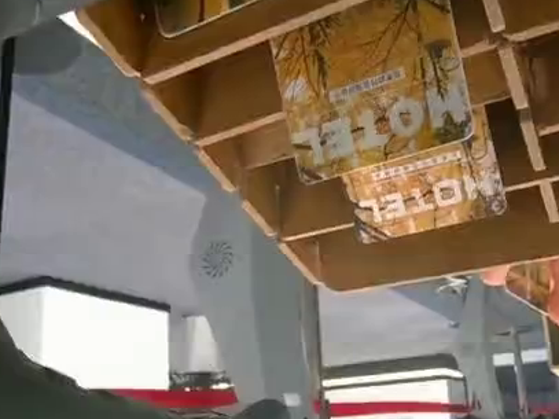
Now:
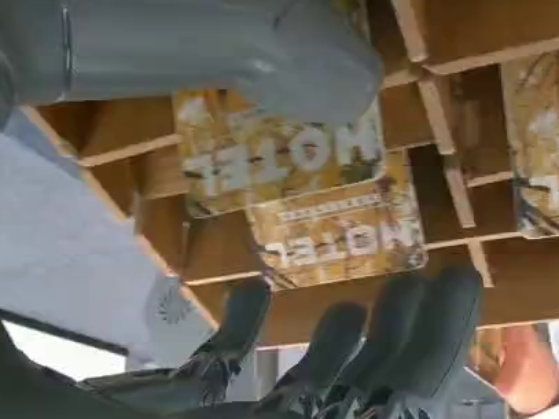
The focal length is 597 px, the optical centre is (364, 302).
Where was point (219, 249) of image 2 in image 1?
[308, 208]
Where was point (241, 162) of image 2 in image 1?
[344, 133]
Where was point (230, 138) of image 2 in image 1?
[333, 111]
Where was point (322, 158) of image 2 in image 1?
[417, 124]
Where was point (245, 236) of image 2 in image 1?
[339, 196]
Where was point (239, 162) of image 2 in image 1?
[343, 133]
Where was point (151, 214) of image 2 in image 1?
[251, 182]
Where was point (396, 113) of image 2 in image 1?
[477, 77]
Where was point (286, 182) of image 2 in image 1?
[386, 147]
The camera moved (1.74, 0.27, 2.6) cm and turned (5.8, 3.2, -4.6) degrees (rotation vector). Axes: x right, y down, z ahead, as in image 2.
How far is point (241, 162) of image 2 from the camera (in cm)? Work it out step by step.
In image 1: (344, 133)
Lens distortion: small
Corrected for the turn = (344, 133) rotated by (-5.8, -3.2, 4.6) degrees = (322, 194)
Disparity in x = 322 − 241 = 81 px
Pixels from centre = 322 − 364 = -42 px
Depth = (focal length × move right − pixels from centre × move ahead) / disparity = (597 × 1.74 − (-42) × 2.6) / 81 = (1038.78 − (-109.2)) / 81 = 1147.98 / 81 = 14.2 cm
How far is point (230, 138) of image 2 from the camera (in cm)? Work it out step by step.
In image 1: (333, 111)
Lens distortion: small
Corrected for the turn = (333, 111) rotated by (-5.8, -3.2, 4.6) degrees = (313, 172)
Disparity in x = 313 − 230 = 83 px
Pixels from centre = 313 − 364 = -51 px
Depth = (focal length × move right − pixels from centre × move ahead) / disparity = (597 × 1.74 − (-51) × 2.6) / 83 = (1038.78 − (-132.6)) / 83 = 1171.38 / 83 = 14.1 cm
